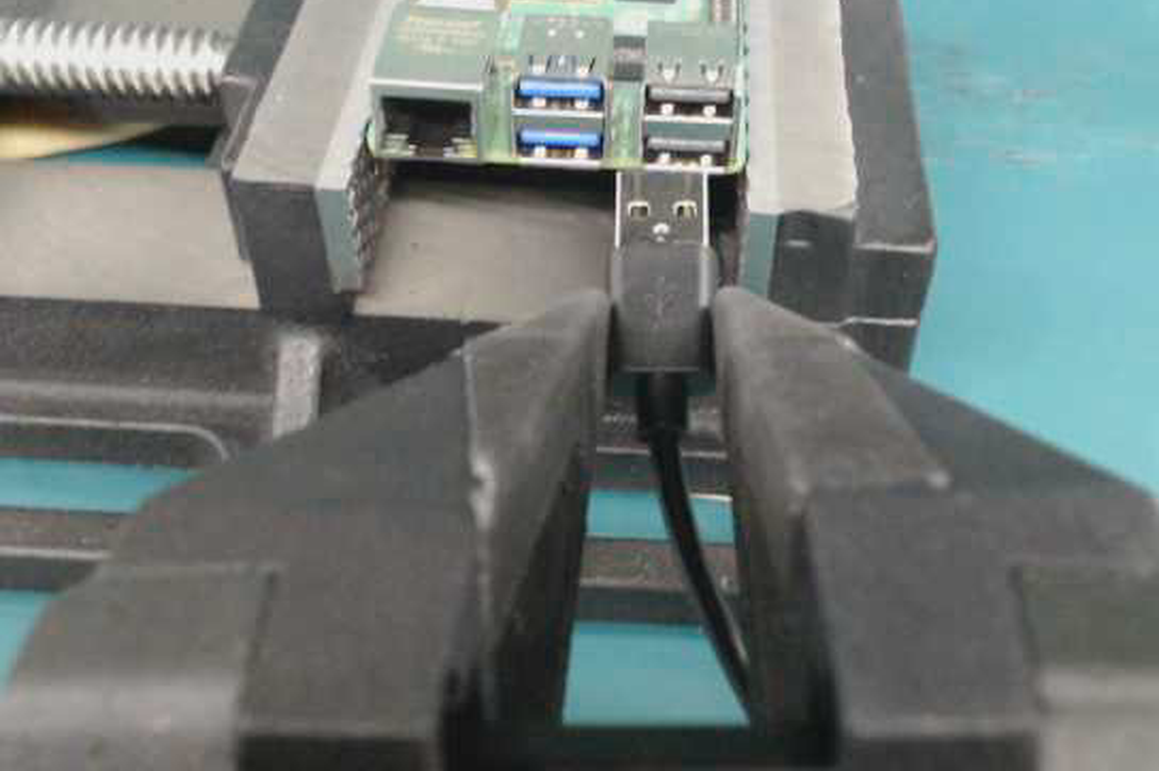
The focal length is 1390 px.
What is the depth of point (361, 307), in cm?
21.5
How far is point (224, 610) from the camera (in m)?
0.07
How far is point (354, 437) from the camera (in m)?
0.10
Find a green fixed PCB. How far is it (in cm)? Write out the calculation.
Position in the image: (565, 30)
Opposite edges: (392, 14), (739, 25)
Size in pixels = sqrt((739 - 392)^2 + (25 - 14)^2) = 347 px
Actual size: about 5.2 cm
Depth = focal length * actual size / size in pixels = 1390 * 5.2 / 347 = 20.8 cm
